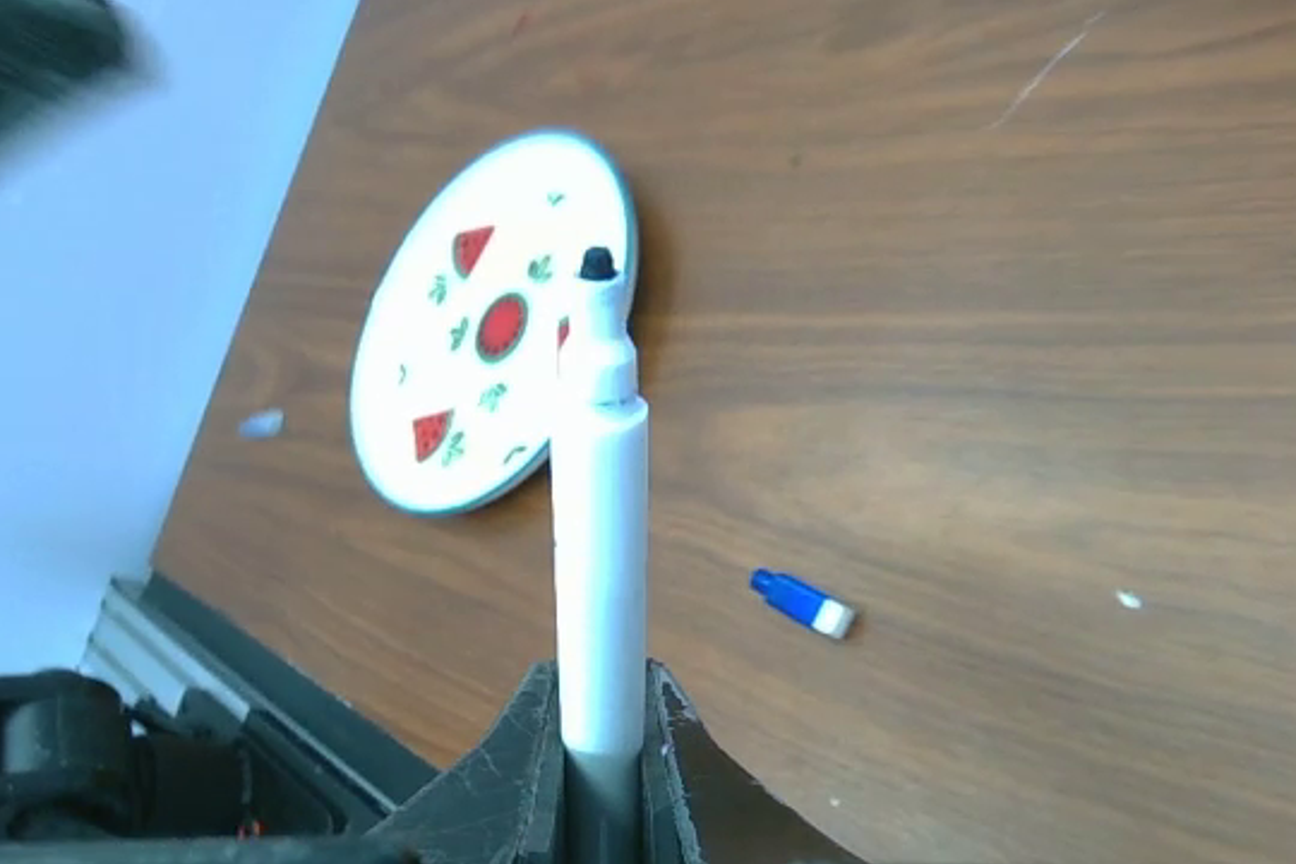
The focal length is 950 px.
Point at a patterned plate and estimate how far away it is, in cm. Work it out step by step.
Pixel: (464, 330)
Edges: (387, 501), (590, 141)
Span in the image = √((590 − 387)² + (501 − 141)²) = 413 px
Real span ≈ 20.7 cm
Depth = focal length × real span ÷ span in the image = 950 × 20.7 ÷ 413 = 47.6 cm
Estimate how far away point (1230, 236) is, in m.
0.278
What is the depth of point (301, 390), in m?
0.632
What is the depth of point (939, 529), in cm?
31.6
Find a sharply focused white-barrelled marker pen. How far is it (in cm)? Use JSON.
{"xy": [603, 414], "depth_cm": 8.6}
